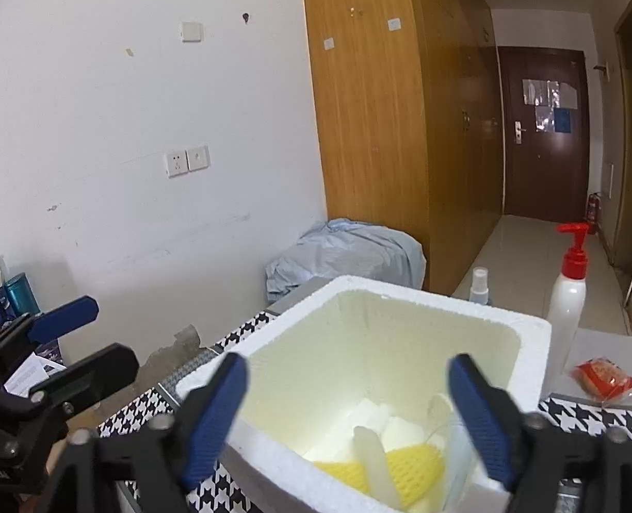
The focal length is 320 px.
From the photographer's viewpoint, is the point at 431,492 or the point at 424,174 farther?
the point at 424,174

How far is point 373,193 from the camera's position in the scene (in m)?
1.50

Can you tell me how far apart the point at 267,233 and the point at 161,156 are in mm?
604

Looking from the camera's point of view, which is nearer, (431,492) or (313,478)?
(313,478)

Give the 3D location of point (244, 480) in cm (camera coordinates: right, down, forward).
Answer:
(-4.8, 13.5, 15.5)

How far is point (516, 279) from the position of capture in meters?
1.91

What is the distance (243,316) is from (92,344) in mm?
690

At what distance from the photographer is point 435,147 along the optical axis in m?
1.31

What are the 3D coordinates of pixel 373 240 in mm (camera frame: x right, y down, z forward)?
(258, -76, 1418)

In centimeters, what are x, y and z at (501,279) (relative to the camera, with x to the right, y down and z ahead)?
(129.4, 14.9, 194.6)

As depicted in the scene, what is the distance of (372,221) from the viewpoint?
5.126 feet

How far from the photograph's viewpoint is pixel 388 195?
4.754 ft

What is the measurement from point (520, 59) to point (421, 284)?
3101mm

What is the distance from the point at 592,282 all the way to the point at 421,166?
1.69m

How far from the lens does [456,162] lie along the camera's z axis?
159.0 centimetres

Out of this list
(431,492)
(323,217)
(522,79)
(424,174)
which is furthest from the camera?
(522,79)

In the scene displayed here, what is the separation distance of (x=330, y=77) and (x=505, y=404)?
1620 millimetres

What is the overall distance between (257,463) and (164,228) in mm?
1090

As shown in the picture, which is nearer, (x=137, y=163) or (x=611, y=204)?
(x=137, y=163)

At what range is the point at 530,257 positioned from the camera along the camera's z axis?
7.110 ft

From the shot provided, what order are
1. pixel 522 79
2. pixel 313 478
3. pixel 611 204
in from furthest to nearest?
1. pixel 522 79
2. pixel 611 204
3. pixel 313 478

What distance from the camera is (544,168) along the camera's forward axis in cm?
275.8

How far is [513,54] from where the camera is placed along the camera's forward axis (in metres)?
2.47
